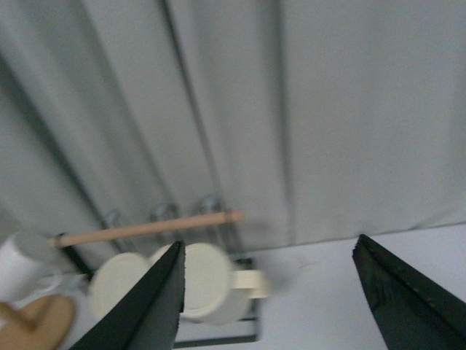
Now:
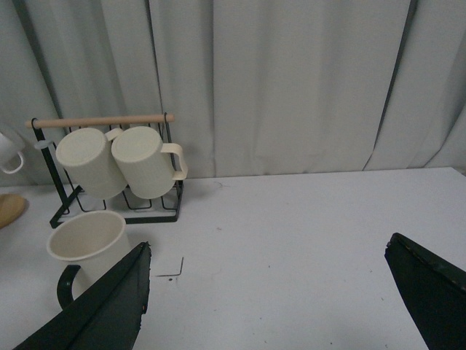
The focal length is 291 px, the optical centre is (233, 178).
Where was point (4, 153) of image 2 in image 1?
[34, 277]
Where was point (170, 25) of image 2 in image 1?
[218, 87]
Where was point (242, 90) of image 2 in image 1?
[333, 153]
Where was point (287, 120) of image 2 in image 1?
[398, 178]
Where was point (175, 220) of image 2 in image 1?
[255, 340]
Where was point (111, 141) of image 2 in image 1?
hidden
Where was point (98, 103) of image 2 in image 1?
[134, 192]
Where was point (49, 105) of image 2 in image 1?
[76, 201]
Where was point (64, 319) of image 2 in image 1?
on the gripper
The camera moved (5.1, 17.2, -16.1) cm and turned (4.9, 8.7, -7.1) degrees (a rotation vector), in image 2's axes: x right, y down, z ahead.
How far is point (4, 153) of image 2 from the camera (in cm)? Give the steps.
In image 1: (34, 277)
Lens distortion: small
Without the rotation = (34, 277) rotated by (-4.9, -8.7, 7.1) degrees = (-62, 288)
Parallax in y = 288 − 153 = 135 px
Pixels from centre = 288 − 178 = 110 px
Depth = (focal length × move down − pixels from centre × move ahead) ÷ parallax = (291 × 17.2 − 110 × (-16.1)) ÷ 135 = (5005.2 − (-1771)) ÷ 135 = 6776.2 ÷ 135 = 50.2 cm
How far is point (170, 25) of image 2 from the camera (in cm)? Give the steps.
In image 1: (218, 87)
Lens distortion: small
Without the rotation = (218, 87) rotated by (-4.9, -8.7, 7.1) degrees = (184, 109)
Parallax in y = 109 − 25 = 84 px
Pixels from centre = 109 − 178 = -69 px
Depth = (focal length × move down − pixels from centre × move ahead) ÷ parallax = (291 × 17.2 − (-69) × (-16.1)) ÷ 84 = (5005.2 − 1110.9) ÷ 84 = 3894.3 ÷ 84 = 46.4 cm
